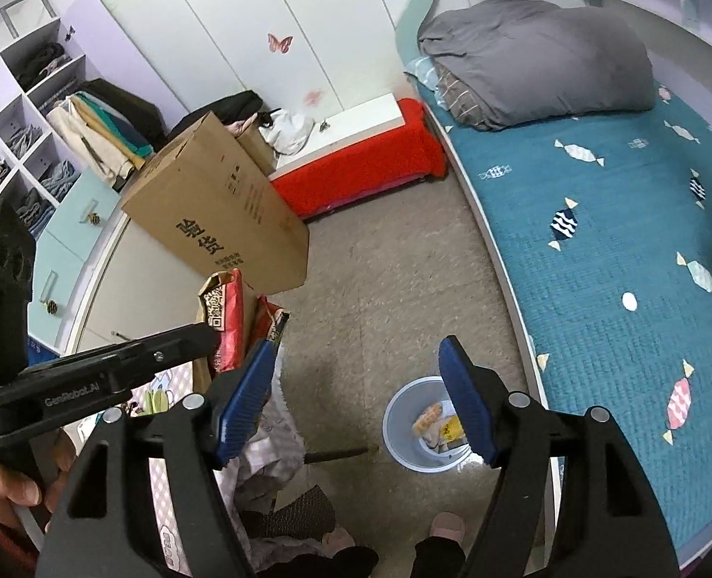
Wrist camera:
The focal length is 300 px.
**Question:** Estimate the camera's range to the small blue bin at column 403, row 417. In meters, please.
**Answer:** 0.79

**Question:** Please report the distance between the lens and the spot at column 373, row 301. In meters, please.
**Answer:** 1.22

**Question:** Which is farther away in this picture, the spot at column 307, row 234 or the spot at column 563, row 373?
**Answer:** spot at column 307, row 234

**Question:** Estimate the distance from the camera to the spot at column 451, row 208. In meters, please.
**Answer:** 1.28

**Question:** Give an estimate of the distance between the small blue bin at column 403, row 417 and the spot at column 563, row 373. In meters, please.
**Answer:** 0.47

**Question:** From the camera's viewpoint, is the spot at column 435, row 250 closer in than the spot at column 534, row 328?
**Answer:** no

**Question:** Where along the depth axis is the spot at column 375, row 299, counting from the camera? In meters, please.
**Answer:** 1.22

